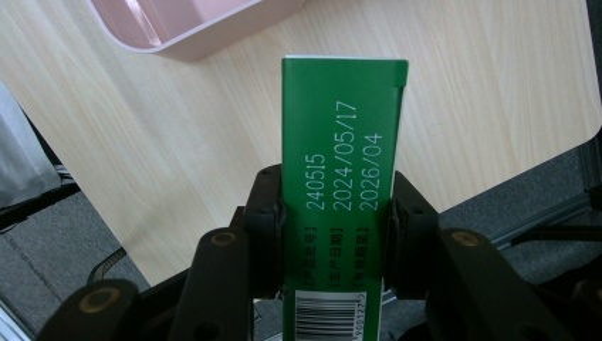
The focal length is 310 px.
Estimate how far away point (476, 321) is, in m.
0.052
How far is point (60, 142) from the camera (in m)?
0.318
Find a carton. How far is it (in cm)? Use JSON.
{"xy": [342, 192], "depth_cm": 7.9}
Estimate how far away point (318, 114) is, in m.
0.074
